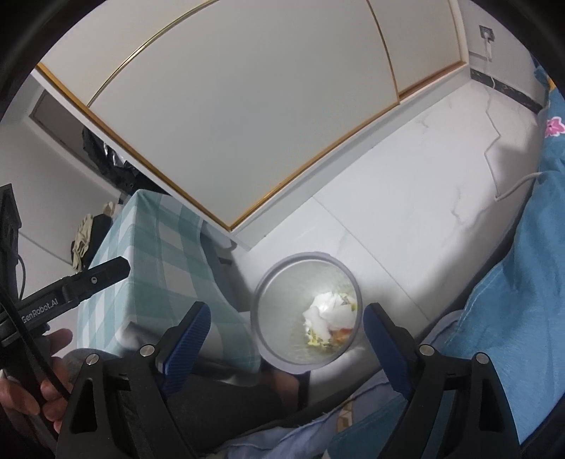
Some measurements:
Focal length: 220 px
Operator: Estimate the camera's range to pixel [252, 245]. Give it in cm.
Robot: Pixel [252, 245] has a depth from the camera of 77 centimeters.
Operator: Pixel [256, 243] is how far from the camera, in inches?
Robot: The z-distance from the camera to pixel [256, 243] is 30 inches.
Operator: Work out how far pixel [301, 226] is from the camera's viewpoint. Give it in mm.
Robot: Relative to the camera, pixel [301, 226] sits at a depth of 713 millimeters.
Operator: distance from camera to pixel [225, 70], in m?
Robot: In camera coordinates, pixel [225, 70] has a depth of 0.35 meters.
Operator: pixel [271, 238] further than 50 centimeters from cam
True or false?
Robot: True.
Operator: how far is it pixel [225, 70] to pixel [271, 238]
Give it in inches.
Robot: Taking depth into account, pixel [225, 70] and pixel [271, 238] are 21 inches apart.
